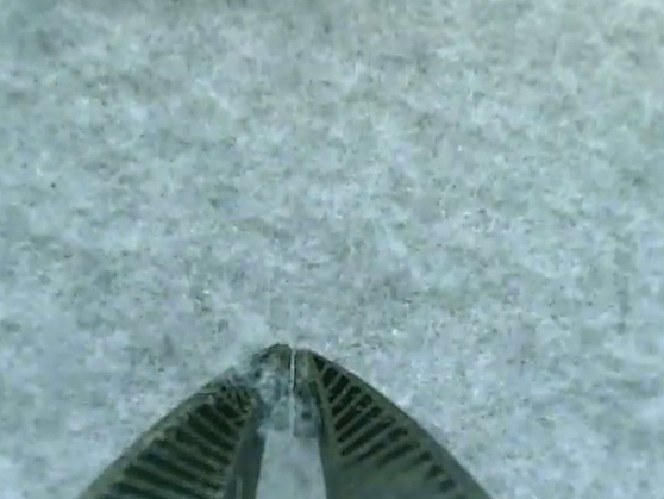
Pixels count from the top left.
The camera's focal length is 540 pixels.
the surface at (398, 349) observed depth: 13.8 centimeters.
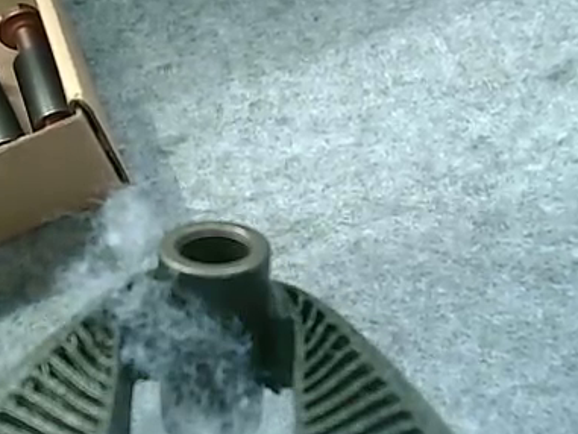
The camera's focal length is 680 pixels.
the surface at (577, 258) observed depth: 21.8 centimeters.
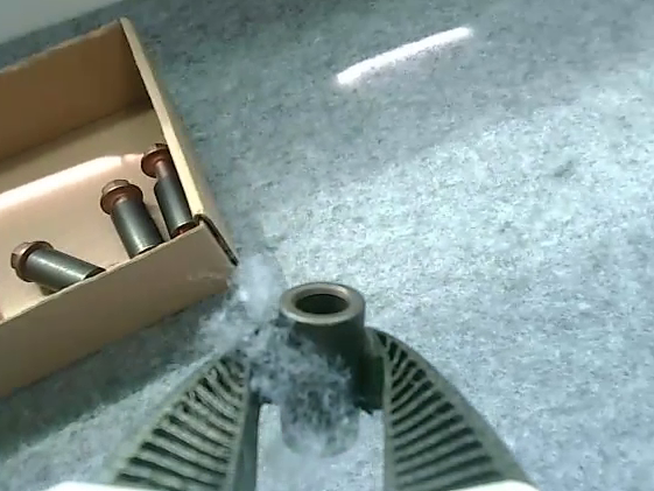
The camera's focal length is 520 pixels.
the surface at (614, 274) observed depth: 21.7 centimeters.
